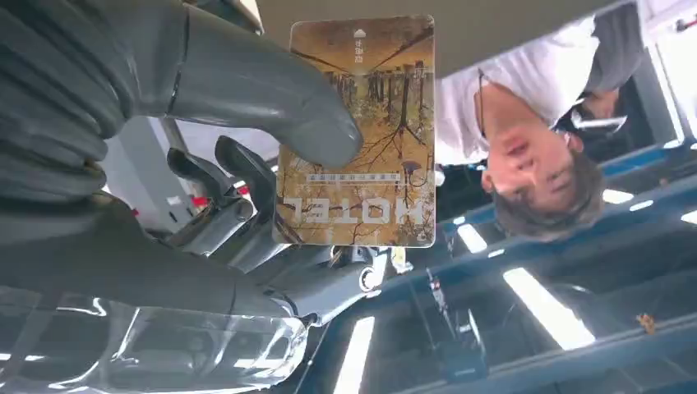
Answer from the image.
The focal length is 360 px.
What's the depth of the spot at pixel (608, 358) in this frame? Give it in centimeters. around 218.4 cm
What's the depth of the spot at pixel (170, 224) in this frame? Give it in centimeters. around 127.9 cm
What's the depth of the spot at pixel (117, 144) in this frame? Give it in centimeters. around 124.9 cm
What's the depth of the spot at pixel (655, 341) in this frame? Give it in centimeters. around 215.2 cm
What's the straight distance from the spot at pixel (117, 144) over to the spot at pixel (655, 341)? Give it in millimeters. around 3028 mm
